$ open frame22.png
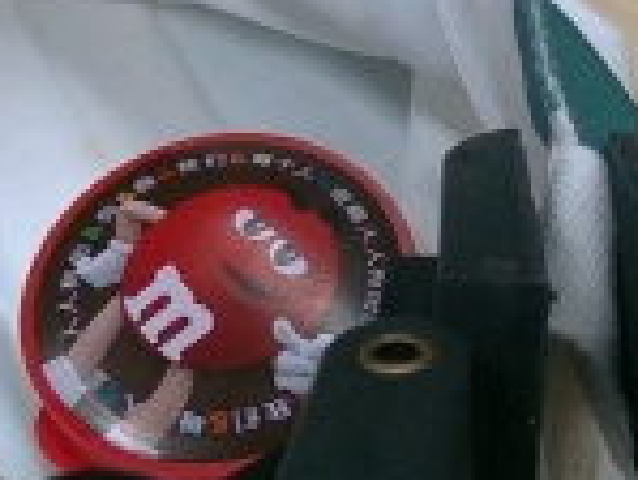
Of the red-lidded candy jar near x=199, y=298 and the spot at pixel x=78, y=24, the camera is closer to the red-lidded candy jar near x=199, y=298.
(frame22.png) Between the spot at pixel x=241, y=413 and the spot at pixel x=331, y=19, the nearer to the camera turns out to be the spot at pixel x=241, y=413.
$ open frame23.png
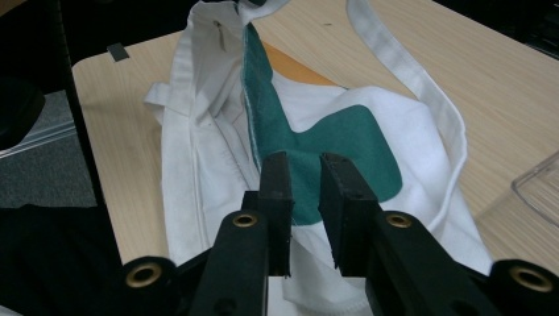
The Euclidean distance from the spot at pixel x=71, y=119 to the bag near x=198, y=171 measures 115.2 centimeters.
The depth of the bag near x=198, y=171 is 26.6 centimeters.
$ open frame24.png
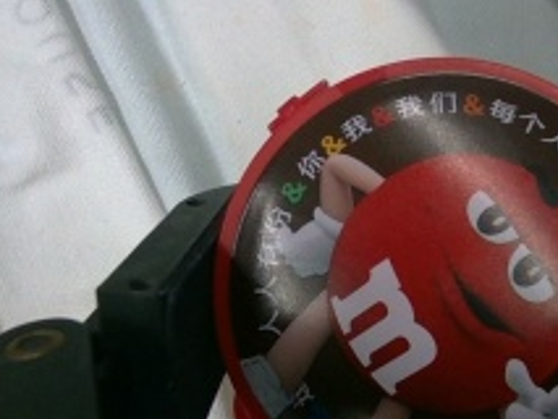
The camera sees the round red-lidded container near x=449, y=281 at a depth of 6.4 centimeters.
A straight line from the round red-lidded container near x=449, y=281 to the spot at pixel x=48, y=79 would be 12.4 centimeters long.
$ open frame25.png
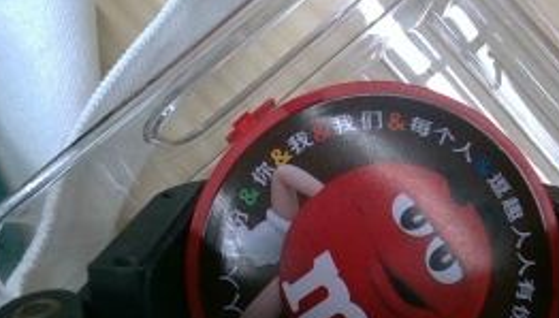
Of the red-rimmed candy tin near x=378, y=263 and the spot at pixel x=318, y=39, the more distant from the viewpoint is the spot at pixel x=318, y=39.
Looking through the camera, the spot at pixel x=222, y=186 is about 6.9 centimeters away.
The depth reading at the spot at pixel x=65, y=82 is 13.8 centimeters.
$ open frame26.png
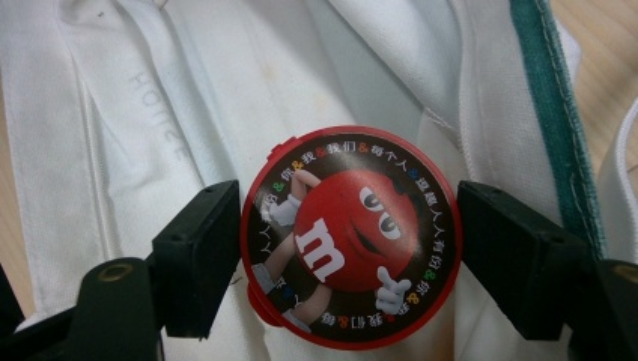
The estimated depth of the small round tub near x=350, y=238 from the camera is 9.1 centimeters.
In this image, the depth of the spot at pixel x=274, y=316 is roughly 9.1 centimeters.
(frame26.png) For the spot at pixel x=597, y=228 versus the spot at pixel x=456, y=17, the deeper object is the spot at pixel x=456, y=17.
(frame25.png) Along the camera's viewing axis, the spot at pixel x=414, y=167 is 6.5 centimeters out.
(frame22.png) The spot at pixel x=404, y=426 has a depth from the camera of 6.4 centimeters.
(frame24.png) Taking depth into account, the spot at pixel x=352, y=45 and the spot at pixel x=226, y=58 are 3.5 centimeters apart.
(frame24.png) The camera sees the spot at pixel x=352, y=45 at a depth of 15.2 centimeters.
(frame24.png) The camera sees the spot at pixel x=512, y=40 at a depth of 14.3 centimeters.
